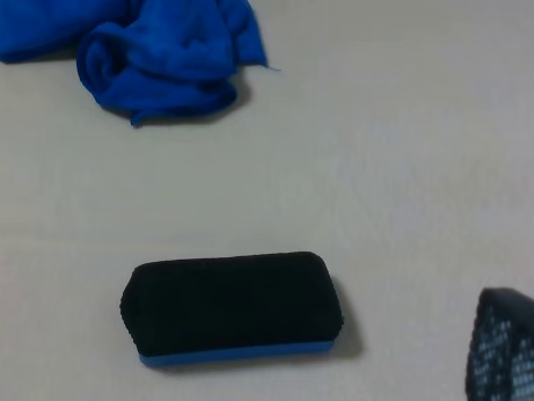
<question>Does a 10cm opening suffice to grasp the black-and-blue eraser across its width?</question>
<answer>yes</answer>
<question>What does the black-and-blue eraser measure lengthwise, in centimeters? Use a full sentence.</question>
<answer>At its longest, the black-and-blue eraser measures roughly 12.2cm.</answer>
